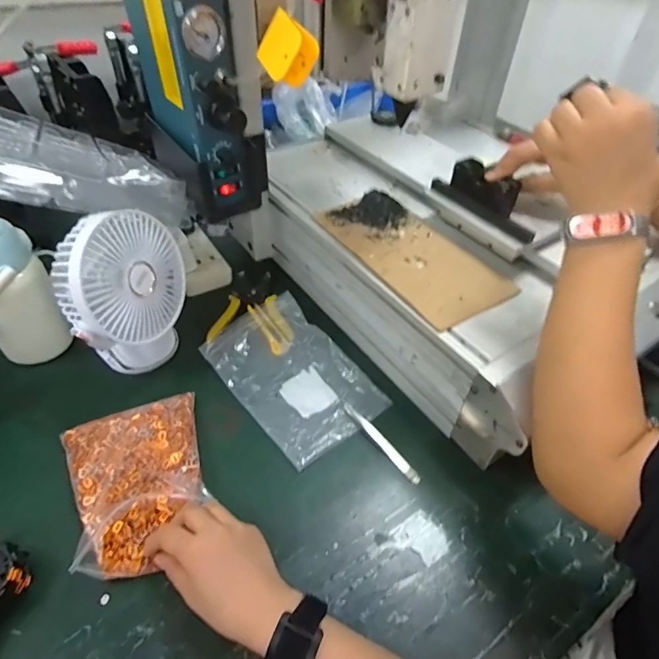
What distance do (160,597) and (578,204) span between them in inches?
19.52

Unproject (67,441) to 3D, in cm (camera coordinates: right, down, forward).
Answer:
(-28.5, 12.1, 47.7)

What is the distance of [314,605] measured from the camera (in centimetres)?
35.1

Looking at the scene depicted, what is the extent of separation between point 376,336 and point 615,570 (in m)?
0.330

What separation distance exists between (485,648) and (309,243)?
470mm

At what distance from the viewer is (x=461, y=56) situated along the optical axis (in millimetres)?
796

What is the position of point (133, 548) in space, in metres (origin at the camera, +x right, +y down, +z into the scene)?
(-0.184, 0.205, 0.412)

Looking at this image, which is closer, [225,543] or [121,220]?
[225,543]

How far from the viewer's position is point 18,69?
0.790 meters

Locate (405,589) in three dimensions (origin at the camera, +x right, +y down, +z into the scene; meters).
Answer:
(0.070, 0.239, 0.404)

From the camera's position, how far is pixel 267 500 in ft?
1.486

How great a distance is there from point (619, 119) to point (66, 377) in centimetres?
64.2

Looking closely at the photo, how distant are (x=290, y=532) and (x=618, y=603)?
308 millimetres

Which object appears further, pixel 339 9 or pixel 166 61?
pixel 166 61

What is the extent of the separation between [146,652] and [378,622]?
19.6 cm

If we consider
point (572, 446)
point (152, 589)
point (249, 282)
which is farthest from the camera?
point (249, 282)

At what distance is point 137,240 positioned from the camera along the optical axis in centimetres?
48.3

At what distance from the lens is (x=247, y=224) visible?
0.683 metres

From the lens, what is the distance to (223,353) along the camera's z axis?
0.581 meters

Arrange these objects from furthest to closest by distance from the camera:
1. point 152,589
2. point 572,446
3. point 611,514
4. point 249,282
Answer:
point 249,282 → point 152,589 → point 572,446 → point 611,514

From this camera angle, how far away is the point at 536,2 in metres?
1.606

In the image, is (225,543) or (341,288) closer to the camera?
(225,543)

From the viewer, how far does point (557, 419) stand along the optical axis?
35.4cm
